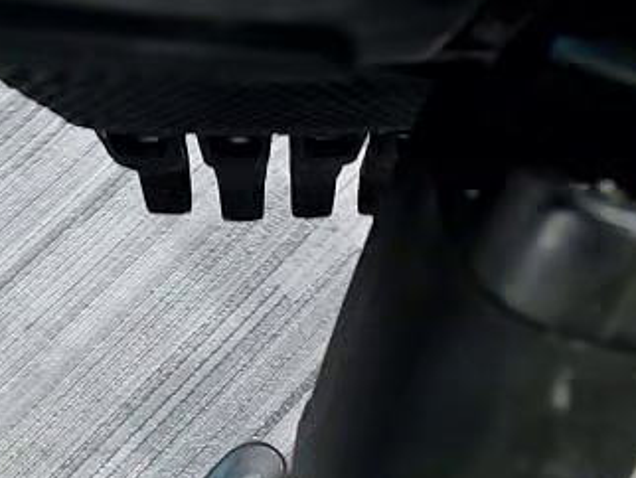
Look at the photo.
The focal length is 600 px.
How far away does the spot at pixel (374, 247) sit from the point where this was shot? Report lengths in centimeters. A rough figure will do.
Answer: 6 cm
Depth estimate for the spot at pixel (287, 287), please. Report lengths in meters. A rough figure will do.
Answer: 0.61 m
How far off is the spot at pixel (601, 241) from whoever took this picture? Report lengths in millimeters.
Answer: 45 mm
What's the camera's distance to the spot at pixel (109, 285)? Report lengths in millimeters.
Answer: 579 mm
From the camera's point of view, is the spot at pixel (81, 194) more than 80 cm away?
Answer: No
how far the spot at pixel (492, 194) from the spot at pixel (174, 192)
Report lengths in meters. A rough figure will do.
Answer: 0.13 m
